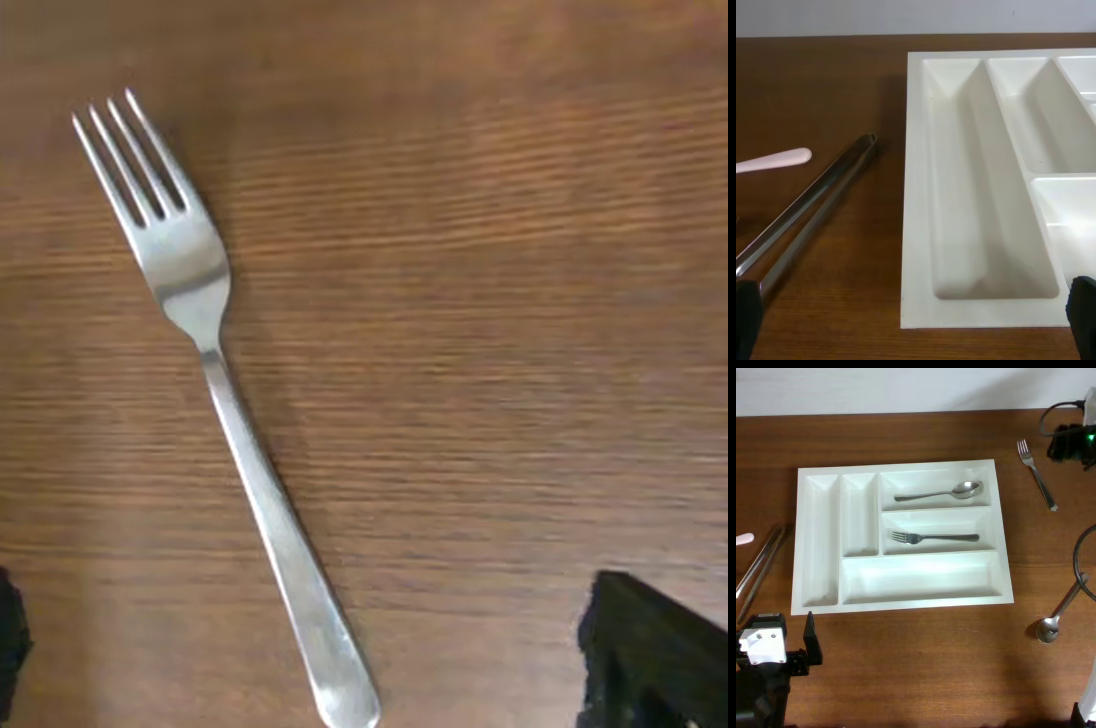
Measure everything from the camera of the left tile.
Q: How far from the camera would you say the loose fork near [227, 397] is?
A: 197 millimetres
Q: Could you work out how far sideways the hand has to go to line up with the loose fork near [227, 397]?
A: 22 millimetres to the left
